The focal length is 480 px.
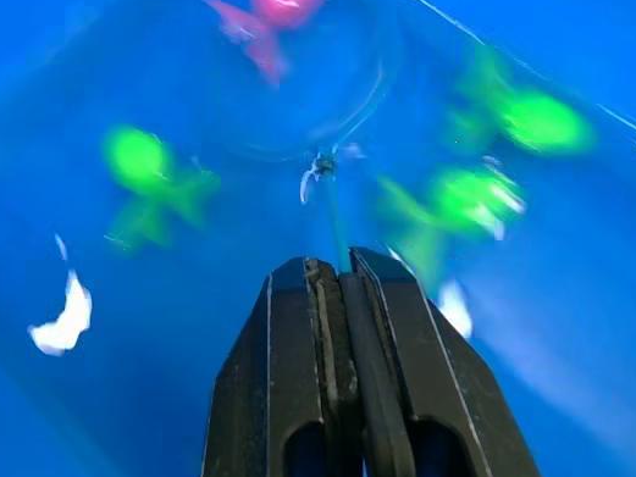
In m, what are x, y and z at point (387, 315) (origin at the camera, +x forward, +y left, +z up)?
(0.069, -0.010, -0.011)

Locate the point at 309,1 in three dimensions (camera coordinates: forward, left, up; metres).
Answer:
(0.171, 0.003, 0.085)

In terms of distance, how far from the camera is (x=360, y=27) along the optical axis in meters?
0.168

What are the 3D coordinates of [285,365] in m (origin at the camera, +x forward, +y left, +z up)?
(0.063, 0.004, -0.017)

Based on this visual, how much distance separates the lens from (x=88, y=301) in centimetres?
14.1

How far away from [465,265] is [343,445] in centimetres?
8.7

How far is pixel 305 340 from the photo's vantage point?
0.216ft

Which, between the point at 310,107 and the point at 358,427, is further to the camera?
the point at 310,107

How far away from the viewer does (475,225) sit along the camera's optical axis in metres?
0.141

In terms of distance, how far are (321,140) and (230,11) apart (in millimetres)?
64

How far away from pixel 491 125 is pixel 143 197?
0.358ft

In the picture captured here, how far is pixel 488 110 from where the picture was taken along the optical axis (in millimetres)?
147

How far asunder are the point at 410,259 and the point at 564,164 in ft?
0.189

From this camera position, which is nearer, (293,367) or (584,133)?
(293,367)

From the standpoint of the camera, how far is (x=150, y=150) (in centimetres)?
15.3

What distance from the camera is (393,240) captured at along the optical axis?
0.138 meters

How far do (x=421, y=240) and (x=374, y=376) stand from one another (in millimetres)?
80

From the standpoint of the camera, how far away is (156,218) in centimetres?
14.7

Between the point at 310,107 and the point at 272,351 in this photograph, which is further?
the point at 310,107

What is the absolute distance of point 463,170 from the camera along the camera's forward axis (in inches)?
5.71
